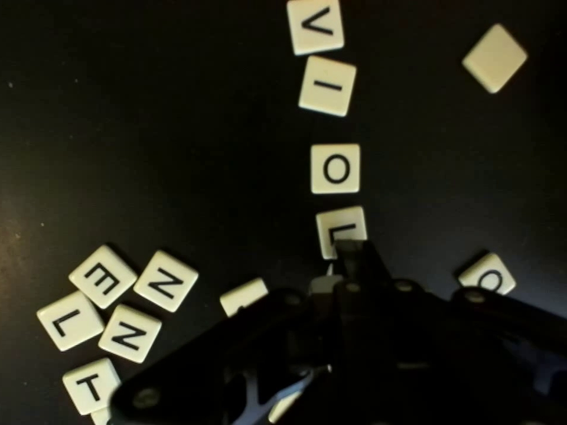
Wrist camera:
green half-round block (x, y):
green half-round block not visible
camera-to-spot at pixel (309, 34) distance:
157 mm
the spot at pixel (462, 137) observed depth:
172 mm
